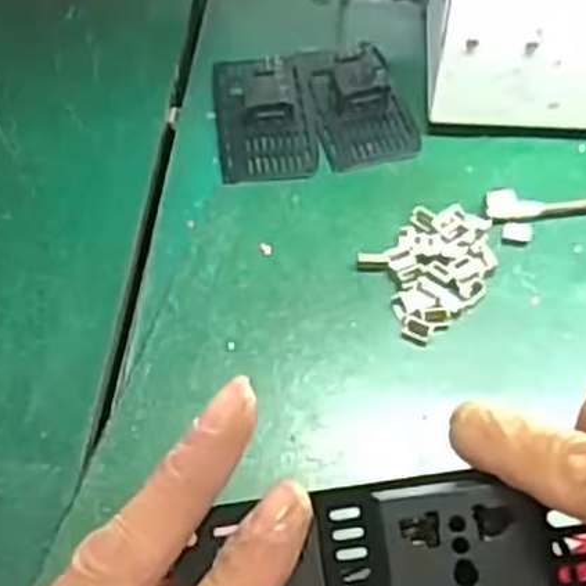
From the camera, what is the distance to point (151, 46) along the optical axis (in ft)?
2.538

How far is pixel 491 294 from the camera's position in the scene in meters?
0.600

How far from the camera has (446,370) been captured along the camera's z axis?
0.562 metres

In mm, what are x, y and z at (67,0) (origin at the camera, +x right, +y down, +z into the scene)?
(-196, -249, 816)

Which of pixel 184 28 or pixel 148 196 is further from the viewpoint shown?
pixel 184 28

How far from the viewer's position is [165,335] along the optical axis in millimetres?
575

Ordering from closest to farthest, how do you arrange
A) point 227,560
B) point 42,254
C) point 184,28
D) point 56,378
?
point 227,560, point 56,378, point 42,254, point 184,28

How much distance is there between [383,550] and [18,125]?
57.7cm

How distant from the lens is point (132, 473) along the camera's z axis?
0.512 m

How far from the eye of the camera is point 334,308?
1.949ft

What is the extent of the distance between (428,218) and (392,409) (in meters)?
0.151

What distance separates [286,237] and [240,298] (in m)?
0.059

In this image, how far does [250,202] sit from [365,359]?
0.153 m

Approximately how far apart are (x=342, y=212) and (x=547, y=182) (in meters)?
0.145

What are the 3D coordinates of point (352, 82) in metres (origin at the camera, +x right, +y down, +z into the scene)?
(0.042, -0.152, 0.705)

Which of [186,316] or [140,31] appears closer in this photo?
[186,316]

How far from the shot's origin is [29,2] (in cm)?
81.4

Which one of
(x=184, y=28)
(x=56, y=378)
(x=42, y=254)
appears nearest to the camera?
(x=56, y=378)

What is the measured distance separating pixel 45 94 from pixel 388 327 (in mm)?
346

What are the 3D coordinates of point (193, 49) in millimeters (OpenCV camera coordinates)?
(-82, -194, 769)

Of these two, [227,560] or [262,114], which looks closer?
[227,560]

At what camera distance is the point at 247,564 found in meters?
0.206

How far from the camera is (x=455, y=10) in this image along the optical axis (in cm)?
63.0
